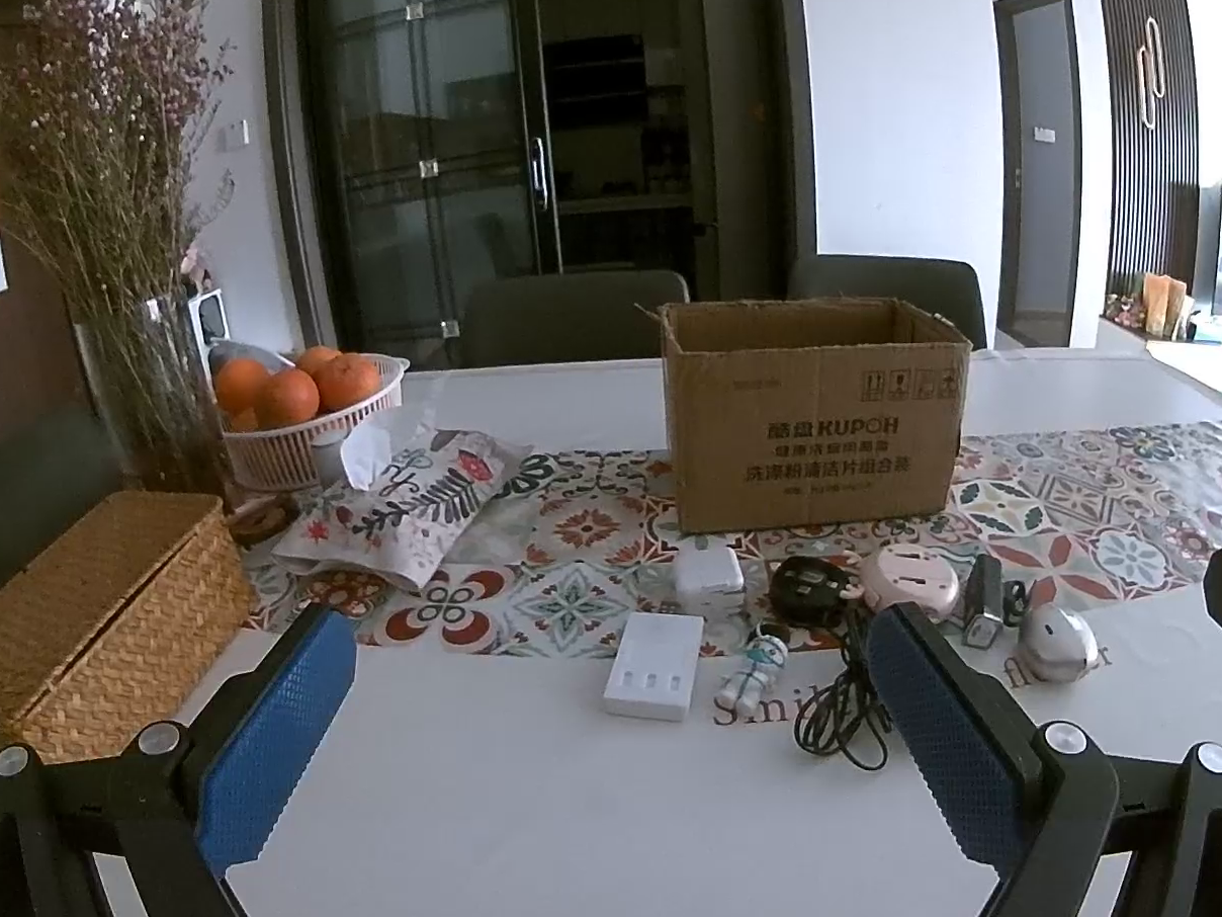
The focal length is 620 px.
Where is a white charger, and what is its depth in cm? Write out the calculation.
Location: (655, 668)
Edge pixels: (615, 657), (695, 672)
Span in pixels = sqrt((695 - 615)^2 + (672 - 657)^2) = 81 px
Actual span: about 4.8 cm
Distance = focal length * actual span / span in pixels = 620 * 4.8 / 81 = 36.7 cm
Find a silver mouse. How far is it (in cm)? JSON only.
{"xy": [1053, 645], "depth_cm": 29.0}
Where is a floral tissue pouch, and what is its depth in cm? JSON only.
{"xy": [396, 530], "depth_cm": 42.9}
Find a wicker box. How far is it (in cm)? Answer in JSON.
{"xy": [98, 640], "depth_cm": 26.1}
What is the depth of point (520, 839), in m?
0.257
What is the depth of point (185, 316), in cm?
47.0
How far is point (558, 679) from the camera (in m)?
0.359
